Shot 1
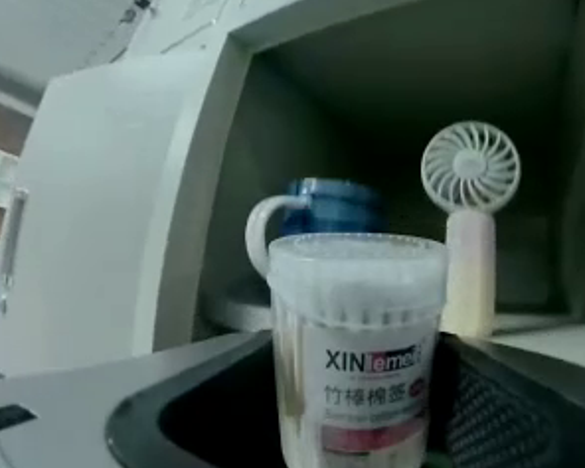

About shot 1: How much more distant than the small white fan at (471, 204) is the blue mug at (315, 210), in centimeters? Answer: 4.4
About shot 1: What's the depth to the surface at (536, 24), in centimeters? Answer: 14.5
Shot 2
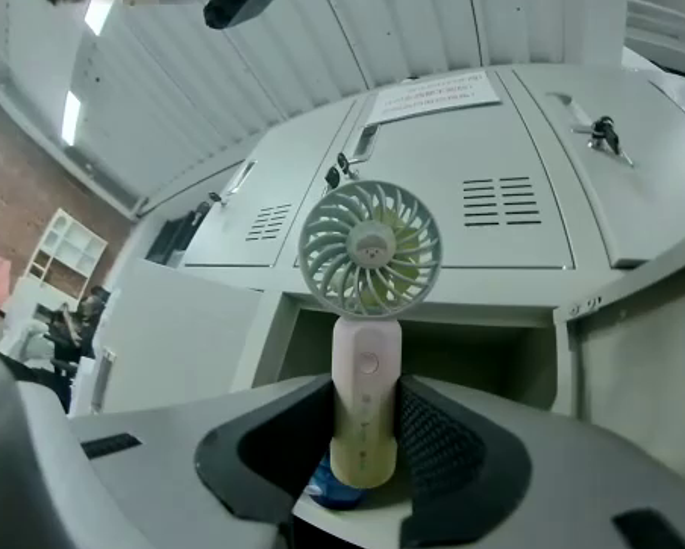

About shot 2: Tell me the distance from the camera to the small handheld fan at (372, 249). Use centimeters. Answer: 9.9
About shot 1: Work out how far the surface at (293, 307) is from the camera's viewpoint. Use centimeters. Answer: 8.1
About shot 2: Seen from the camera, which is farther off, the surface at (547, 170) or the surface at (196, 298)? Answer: surface at (196, 298)
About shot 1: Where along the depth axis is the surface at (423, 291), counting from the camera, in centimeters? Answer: 7.4
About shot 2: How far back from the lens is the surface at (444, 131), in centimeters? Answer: 25.0
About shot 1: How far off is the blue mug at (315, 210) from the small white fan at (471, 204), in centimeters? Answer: 10.0
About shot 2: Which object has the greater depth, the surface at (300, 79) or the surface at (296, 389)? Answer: surface at (300, 79)
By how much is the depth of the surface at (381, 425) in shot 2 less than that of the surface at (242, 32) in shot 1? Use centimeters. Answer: 11.5
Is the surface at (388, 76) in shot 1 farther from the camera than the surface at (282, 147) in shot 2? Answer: no
